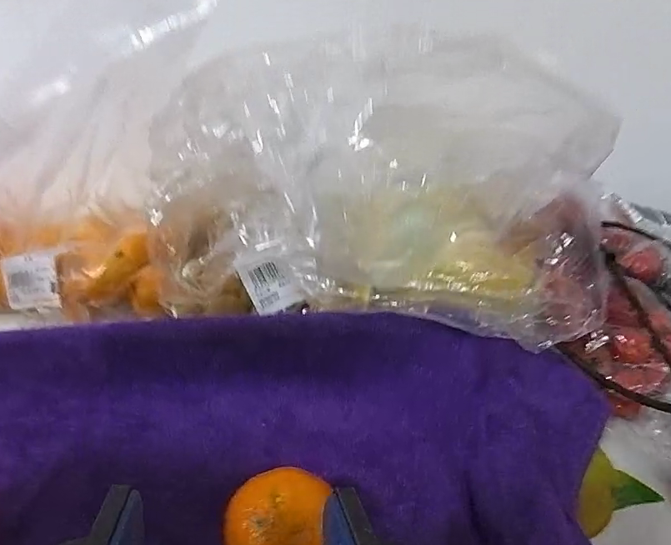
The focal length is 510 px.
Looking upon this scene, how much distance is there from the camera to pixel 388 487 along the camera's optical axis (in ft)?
0.636

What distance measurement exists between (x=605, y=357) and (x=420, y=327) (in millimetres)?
99

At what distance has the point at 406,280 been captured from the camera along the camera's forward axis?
0.767 ft

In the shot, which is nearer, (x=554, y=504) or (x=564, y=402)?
(x=554, y=504)

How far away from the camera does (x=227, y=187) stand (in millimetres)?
238

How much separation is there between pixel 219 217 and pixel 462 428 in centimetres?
15.1

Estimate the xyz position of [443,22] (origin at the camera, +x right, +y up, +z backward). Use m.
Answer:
(0.086, 0.186, -0.344)

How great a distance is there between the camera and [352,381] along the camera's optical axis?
239mm

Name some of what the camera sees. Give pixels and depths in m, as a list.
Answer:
- purple towel (223, 402): 0.234 m
- orange (277, 524): 0.150 m

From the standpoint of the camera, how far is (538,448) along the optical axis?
0.179 meters

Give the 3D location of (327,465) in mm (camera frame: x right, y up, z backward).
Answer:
(-2, -80, -205)

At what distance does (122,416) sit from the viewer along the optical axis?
22.7 centimetres

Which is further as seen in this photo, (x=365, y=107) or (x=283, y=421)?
(x=283, y=421)

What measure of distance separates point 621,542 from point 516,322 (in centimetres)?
10.6

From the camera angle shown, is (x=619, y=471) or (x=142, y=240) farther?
(x=142, y=240)

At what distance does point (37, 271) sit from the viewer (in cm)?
29.4

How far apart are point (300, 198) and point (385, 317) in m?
0.067

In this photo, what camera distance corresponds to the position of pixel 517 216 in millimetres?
205
